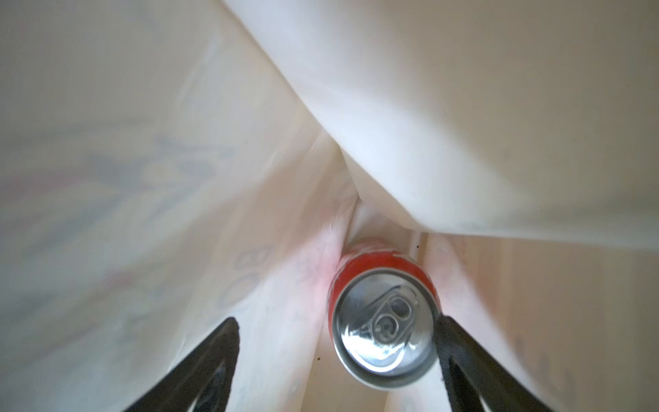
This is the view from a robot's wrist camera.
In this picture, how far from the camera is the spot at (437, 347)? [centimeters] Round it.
Roughly 9 centimeters from the viewpoint.

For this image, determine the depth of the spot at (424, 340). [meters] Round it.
Close to 0.11 meters.

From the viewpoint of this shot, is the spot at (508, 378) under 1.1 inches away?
Nope.

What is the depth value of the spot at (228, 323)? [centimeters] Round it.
9 centimeters from the camera.

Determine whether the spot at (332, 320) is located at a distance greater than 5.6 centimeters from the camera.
Yep.

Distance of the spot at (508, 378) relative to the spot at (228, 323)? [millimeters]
approx 92 millimeters

